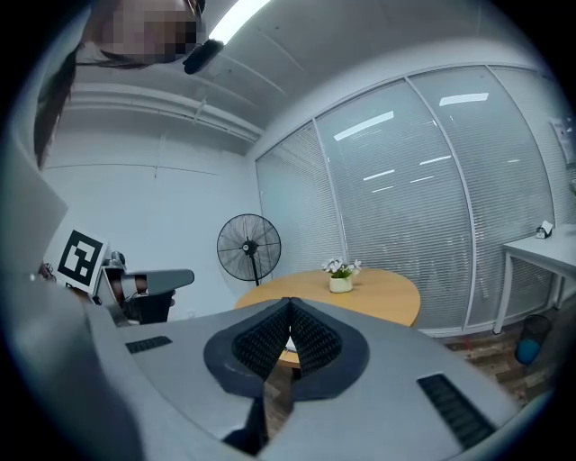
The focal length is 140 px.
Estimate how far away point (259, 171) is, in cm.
193.3
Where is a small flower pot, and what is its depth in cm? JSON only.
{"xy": [340, 281], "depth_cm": 66.3}
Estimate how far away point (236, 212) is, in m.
1.821
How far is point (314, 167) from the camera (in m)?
1.358
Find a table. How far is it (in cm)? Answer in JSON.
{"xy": [379, 293], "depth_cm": 55.2}
